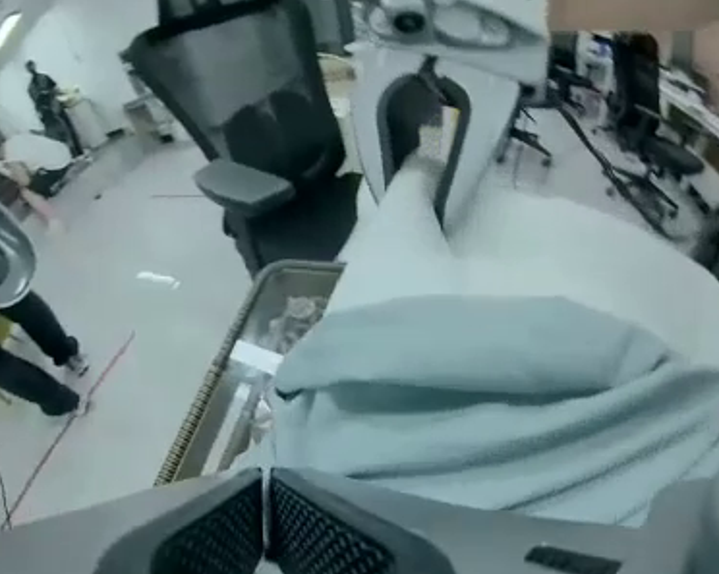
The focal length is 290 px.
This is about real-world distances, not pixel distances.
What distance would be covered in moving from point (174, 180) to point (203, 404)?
8.722 ft

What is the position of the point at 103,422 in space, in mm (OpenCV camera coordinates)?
(-998, 538, 783)

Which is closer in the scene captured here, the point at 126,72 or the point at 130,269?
the point at 130,269

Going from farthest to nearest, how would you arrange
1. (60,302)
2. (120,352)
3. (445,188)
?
1. (60,302)
2. (120,352)
3. (445,188)

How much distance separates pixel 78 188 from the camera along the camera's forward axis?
7.472 feet

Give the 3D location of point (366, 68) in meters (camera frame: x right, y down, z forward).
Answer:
(0.012, -0.142, 0.176)

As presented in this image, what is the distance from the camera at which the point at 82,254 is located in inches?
61.02

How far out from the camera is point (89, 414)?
0.792 metres

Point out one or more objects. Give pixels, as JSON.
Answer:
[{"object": "pillowcase", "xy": [509, 401]}]

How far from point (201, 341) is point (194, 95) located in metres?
0.920

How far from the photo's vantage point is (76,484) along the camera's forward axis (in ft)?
1.940

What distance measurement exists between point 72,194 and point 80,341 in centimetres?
250.9

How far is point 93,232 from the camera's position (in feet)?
5.680

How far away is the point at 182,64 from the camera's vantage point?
515 mm

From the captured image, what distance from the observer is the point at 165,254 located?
1484mm

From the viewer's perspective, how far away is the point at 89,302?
122.0 centimetres

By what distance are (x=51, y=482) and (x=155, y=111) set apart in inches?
146.40

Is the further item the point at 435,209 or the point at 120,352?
the point at 120,352
